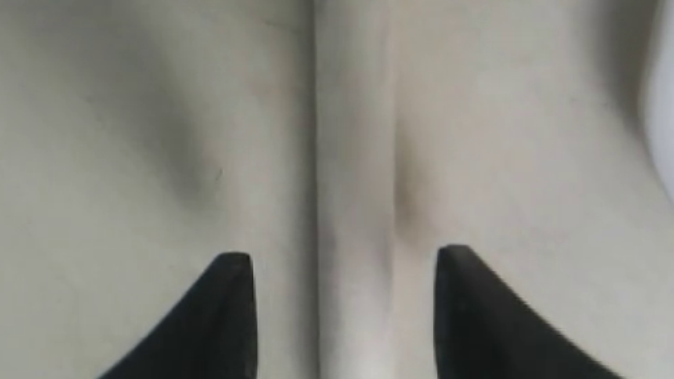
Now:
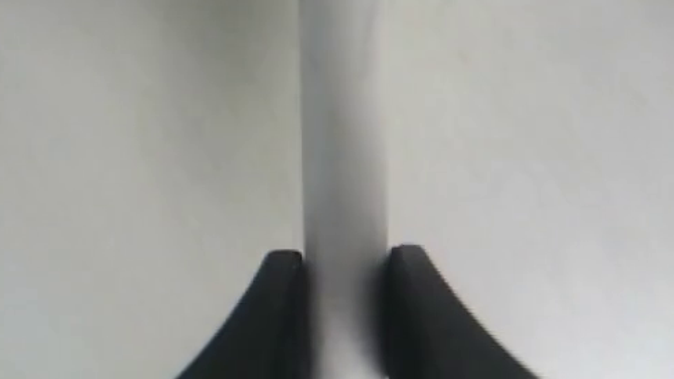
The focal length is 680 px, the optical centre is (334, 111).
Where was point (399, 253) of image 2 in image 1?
on the gripper
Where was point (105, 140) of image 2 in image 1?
[41, 363]
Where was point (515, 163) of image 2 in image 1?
out of view
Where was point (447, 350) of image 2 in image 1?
on the gripper
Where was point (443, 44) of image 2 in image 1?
[408, 264]
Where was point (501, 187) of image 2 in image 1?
out of view
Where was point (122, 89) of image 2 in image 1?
[60, 309]
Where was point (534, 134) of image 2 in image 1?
hidden
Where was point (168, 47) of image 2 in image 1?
[110, 265]
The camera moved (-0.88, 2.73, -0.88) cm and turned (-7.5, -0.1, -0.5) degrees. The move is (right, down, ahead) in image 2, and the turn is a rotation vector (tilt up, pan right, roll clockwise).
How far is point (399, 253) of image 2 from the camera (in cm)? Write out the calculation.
In image 1: it moves with the camera, so can't triangulate
Depth ≈ 11.3 cm
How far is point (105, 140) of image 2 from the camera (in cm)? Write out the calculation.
In image 1: (41, 363)
Lens distortion: small
With the camera's turn undone = (41, 363) rotated by (7.5, 0.1, 0.5) degrees = (52, 263)
Shift in y = 263 - 140 = 123 px
Pixels from centre = 263 - 111 = 152 px
Depth = (focal length · move down - pixels from centre · move ahead) / shift = (680 · 2.73 - 152 · (-0.88)) / 123 = (1856.4 - (-133.76)) / 123 = 1990.16 / 123 = 16.2 cm
